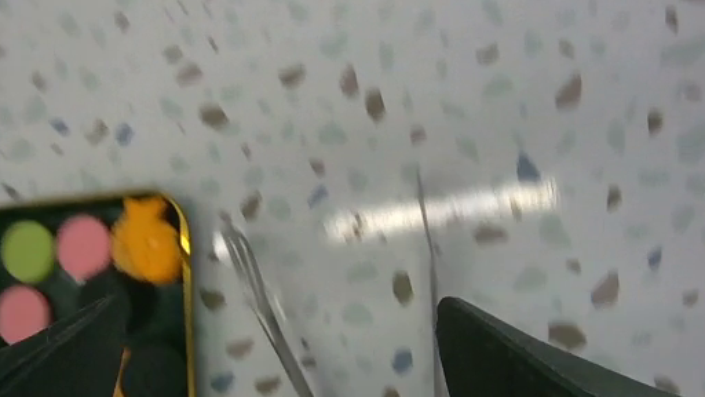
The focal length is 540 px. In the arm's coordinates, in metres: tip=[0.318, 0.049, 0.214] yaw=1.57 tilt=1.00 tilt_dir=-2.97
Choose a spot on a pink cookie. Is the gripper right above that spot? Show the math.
Pink cookie: at (21, 313)
Where the gripper would land: (370, 305)
Error right in the picture ≈ -0.255 m
Error up in the picture ≈ -0.005 m
Picture right, in the arm's axes = (cos(yaw), sin(yaw)) = (cos(1.57), sin(1.57)) = (0.001, 1.000)
Picture up, in the arm's axes = (-sin(yaw), cos(yaw)) = (-1.000, 0.001)
Move = error right × picture right + error up × picture up = -0.255 × (0.001, 1.000) + (-0.005) × (-1.000, 0.001) = (0.005, -0.255) m
Goal = tip + move = (0.318, 0.049) + (0.005, -0.255) = (0.323, -0.206) m
Length of the move = √(0.005² + (-0.255)²) = 0.255 m
Lined up (within 0.02 m)? 0.255 ≥ 0.02, so no
